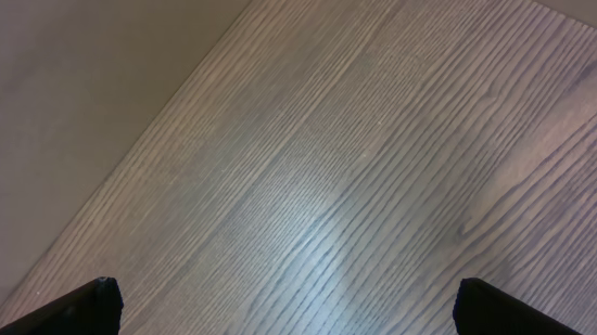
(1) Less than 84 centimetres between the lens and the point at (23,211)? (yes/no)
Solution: Yes
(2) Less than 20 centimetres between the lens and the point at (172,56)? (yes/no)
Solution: No
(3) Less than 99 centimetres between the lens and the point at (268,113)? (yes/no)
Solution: Yes
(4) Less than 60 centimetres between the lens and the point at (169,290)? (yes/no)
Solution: Yes
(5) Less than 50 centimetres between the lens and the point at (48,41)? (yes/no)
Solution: Yes
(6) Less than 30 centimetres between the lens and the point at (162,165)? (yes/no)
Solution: No
